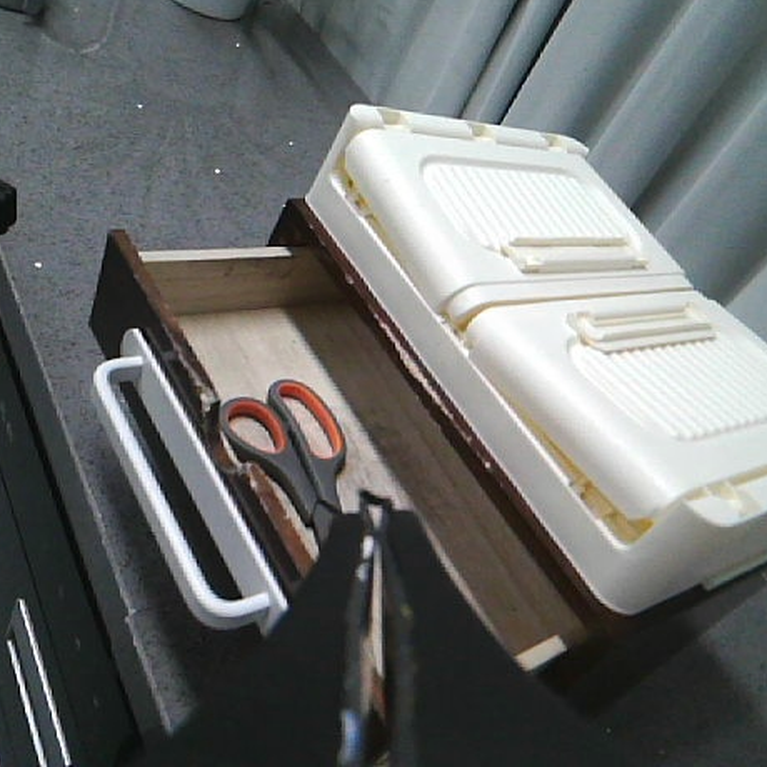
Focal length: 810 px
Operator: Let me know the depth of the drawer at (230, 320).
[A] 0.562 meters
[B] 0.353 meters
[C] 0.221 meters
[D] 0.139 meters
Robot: [A]
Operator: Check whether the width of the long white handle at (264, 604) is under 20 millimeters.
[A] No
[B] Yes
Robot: [A]
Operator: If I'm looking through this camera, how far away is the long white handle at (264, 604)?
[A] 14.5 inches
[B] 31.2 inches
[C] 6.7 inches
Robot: [A]
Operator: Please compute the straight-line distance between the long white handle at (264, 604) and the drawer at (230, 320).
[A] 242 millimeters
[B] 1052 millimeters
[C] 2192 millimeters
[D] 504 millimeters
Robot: [A]
